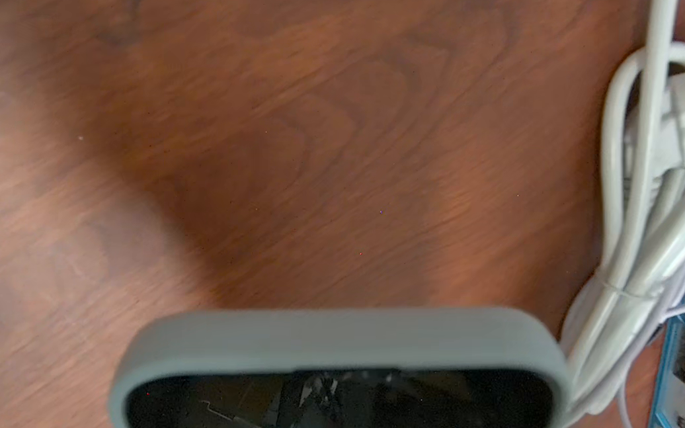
Measured from the camera, is pixel 298,14 farther than pixel 422,221?
1) No
2) Yes
-> 1) No
Distance of pixel 395,123 from camera < 7.5 inches?
1) Yes
2) No
-> 1) Yes
Distance, pixel 573,344 to pixel 298,14?
1) 7.5 inches
2) 11.6 inches
-> 1) 7.5 inches
What's the length of the vector from pixel 395,123 to pixel 609,111?
1) 2.5 inches
2) 1.7 inches
3) 3.7 inches
-> 3) 3.7 inches
